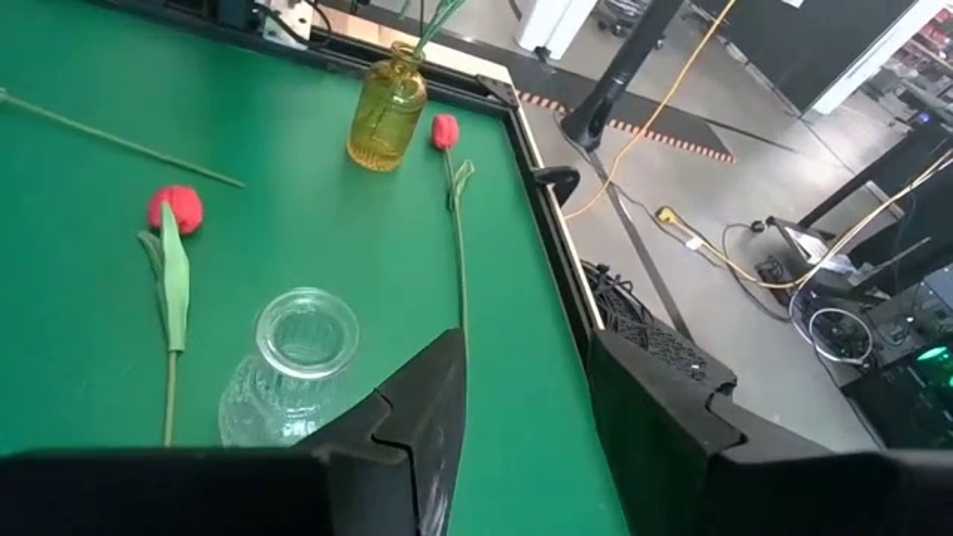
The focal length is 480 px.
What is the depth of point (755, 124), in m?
4.29
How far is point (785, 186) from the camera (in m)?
3.57
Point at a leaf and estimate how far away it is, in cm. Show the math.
Pixel: (173, 252)
Opposite edges: (173, 214), (178, 350)
Span in the image = sqrt((178 - 173)**2 + (350 - 214)**2) = 136 px
Physical span ~ 9.8 cm
Depth = focal length * physical span / span in the image = 480 * 9.8 / 136 = 34.6 cm
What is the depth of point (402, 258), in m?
0.46
